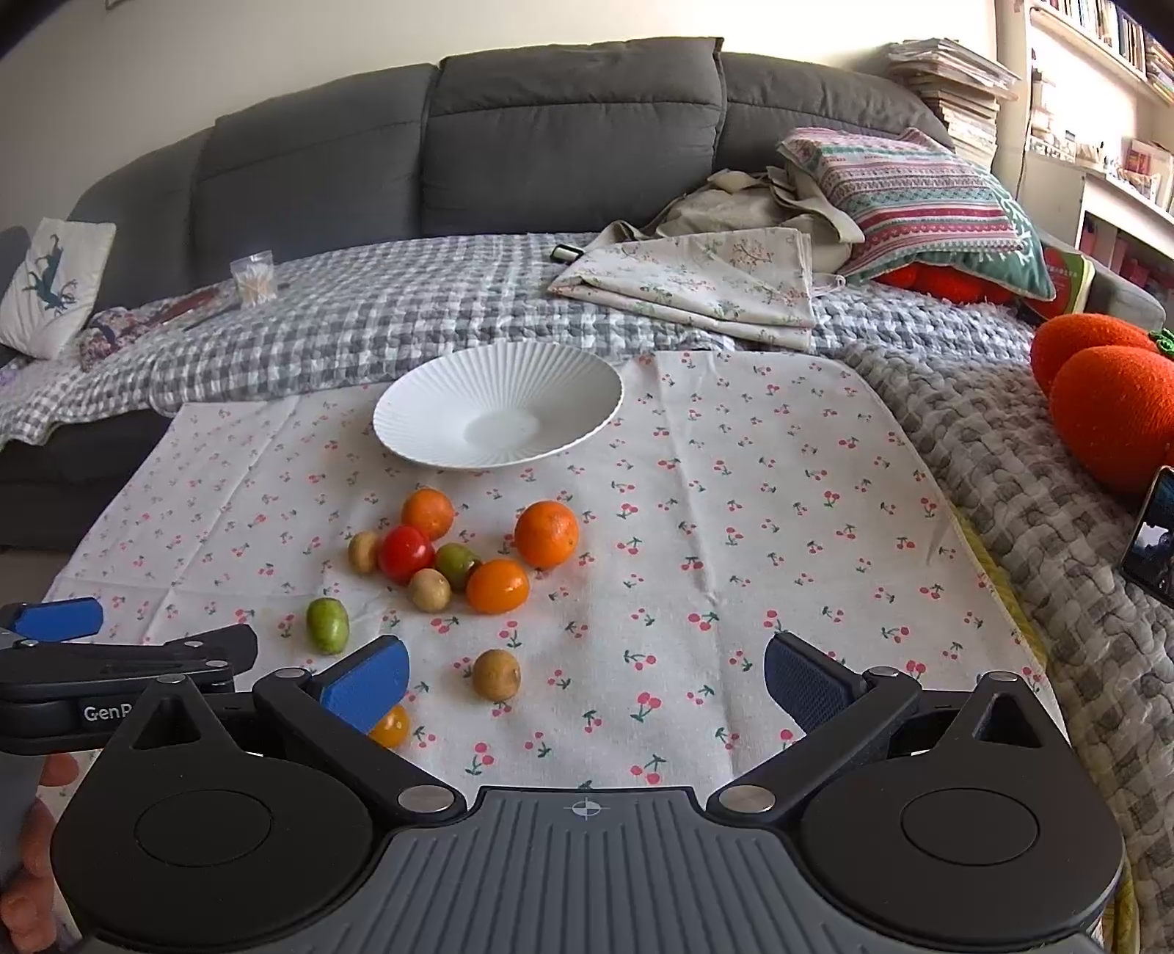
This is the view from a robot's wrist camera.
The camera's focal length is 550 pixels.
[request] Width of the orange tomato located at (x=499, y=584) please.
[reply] 1.5 inches.
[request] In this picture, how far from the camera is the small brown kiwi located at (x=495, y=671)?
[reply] 10.8 inches.
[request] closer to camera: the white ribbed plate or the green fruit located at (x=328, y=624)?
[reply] The green fruit.
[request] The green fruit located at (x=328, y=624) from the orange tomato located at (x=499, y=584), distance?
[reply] 4.2 inches.
